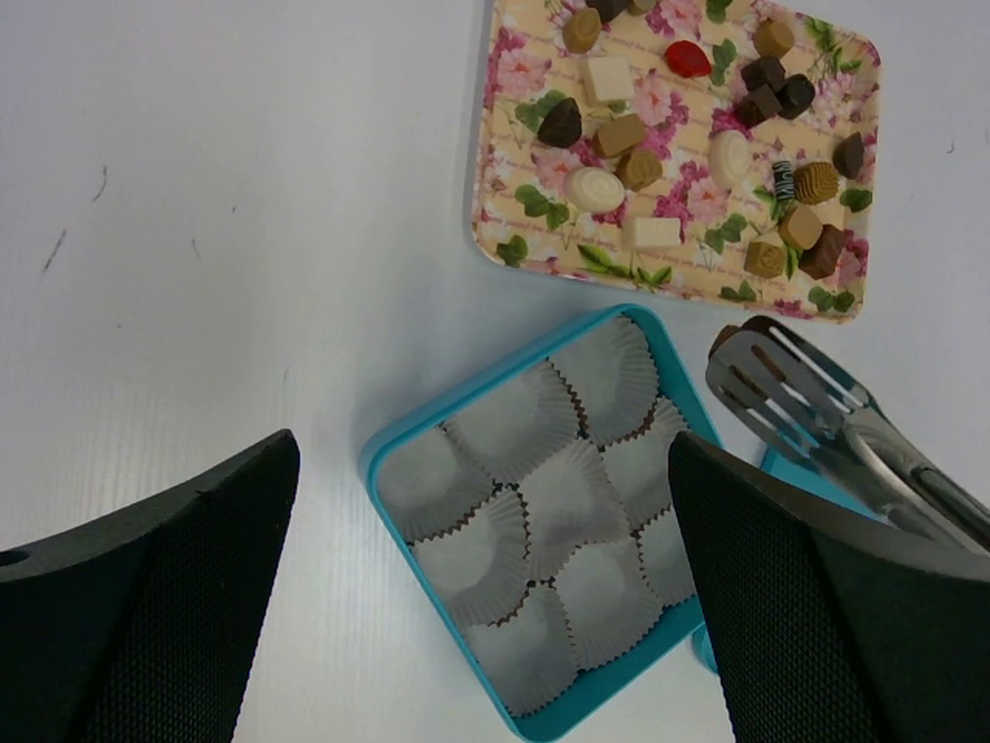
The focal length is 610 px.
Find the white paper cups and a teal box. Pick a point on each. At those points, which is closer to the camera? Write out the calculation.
White paper cups: at (509, 443), depth ~ 36.4 cm
Teal box: at (376, 462), depth ~ 30.1 cm
Depths: 30.1 < 36.4
Answer: teal box
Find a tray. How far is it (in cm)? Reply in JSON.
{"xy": [509, 248], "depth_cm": 36.8}
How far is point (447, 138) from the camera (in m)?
0.36
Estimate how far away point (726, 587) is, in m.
0.12
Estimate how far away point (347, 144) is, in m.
0.34
